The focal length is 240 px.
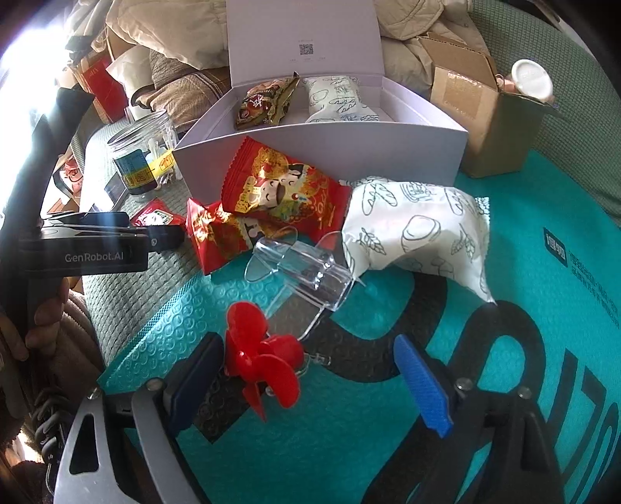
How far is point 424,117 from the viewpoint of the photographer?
18.5cm

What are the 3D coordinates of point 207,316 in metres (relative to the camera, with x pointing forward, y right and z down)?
(0.128, -0.059, 0.029)

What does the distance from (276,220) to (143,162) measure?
0.534 ft

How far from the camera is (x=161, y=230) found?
146 millimetres

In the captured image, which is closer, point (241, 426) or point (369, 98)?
point (241, 426)

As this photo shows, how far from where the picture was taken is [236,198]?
0.133 metres

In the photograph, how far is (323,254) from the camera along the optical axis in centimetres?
12.3

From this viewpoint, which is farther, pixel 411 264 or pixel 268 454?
pixel 411 264

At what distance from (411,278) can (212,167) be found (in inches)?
6.08

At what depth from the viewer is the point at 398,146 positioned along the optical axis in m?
0.143

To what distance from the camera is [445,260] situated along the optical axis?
109mm

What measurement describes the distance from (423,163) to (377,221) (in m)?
0.086

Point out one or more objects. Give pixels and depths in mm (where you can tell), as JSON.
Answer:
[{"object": "white printed packet", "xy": [415, 229], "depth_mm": 101}, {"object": "red propeller", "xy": [264, 361], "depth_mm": 86}, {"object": "teal mat", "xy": [524, 349]}, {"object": "cardboard box", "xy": [489, 116]}]

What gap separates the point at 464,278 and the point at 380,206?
0.194 feet

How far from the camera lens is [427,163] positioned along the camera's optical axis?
153 millimetres

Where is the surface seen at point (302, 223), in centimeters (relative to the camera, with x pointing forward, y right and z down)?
(14.6, -0.4, -2.7)

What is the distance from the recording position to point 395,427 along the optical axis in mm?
92

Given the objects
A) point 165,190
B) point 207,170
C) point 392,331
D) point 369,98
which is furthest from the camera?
point 369,98
